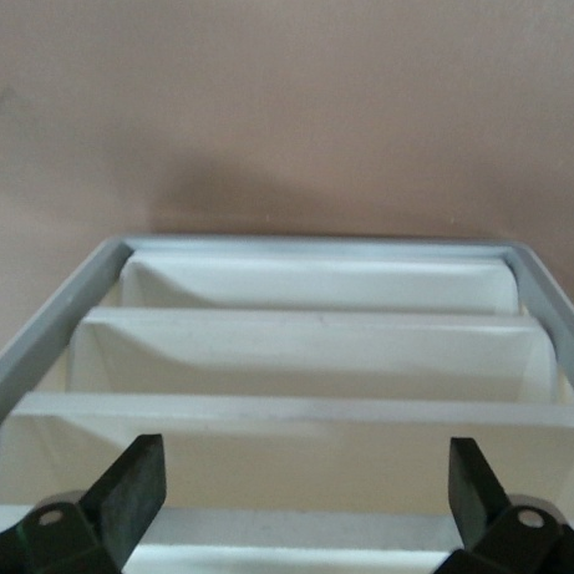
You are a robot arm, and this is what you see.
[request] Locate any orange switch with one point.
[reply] I can't see the orange switch here.
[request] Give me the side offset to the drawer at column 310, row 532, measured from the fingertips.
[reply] 0.2 centimetres right
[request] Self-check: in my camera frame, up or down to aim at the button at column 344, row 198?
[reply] No button in view, so I can't say.
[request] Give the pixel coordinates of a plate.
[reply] I can't tell, because I don't see any plate.
